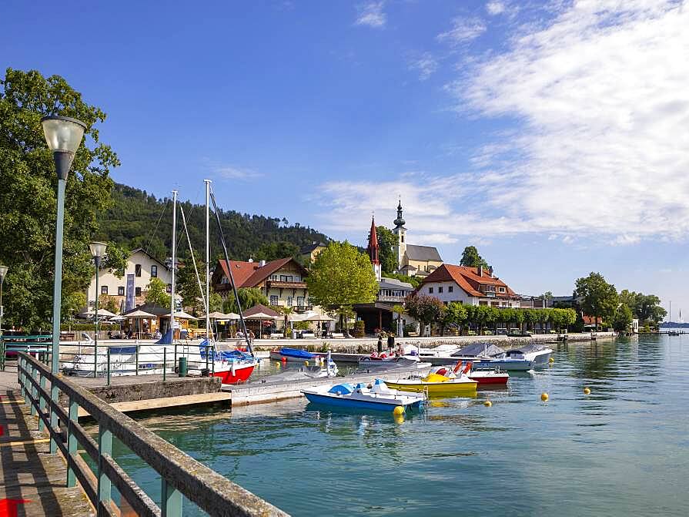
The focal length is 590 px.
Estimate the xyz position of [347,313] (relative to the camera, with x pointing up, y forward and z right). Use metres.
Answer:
(-6.66, 70.75, 0.37)

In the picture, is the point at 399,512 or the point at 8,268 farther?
the point at 8,268

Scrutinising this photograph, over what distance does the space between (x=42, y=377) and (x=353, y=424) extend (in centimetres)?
1318

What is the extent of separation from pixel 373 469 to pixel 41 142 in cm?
2590

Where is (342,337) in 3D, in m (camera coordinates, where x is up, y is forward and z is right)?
(-8.80, 65.38, -0.25)

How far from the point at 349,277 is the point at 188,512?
2329 inches

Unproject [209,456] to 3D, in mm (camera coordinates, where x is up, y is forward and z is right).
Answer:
(-5289, 15786, -3599)

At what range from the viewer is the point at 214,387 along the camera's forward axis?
21.7 meters

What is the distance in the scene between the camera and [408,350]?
43.0 m

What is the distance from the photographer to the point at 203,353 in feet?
92.2

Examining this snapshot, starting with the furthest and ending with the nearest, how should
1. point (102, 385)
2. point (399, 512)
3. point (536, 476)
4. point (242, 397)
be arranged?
point (242, 397), point (102, 385), point (536, 476), point (399, 512)

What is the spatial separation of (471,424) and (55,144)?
1714 centimetres

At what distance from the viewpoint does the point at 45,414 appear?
9.36m

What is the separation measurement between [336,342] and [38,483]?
169 ft

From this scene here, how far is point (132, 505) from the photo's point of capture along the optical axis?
13.0 feet

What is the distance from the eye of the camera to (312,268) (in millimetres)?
77464

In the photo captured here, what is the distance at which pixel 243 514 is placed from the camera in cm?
245

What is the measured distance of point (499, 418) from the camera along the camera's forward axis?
22605 millimetres

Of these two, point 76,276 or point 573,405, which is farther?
point 76,276

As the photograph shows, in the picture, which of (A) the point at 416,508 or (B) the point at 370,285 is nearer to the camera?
(A) the point at 416,508

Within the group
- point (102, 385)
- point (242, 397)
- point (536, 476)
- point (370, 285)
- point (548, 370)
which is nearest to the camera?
point (536, 476)

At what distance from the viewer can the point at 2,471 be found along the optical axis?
7.52 metres

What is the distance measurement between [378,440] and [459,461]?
3.48 metres
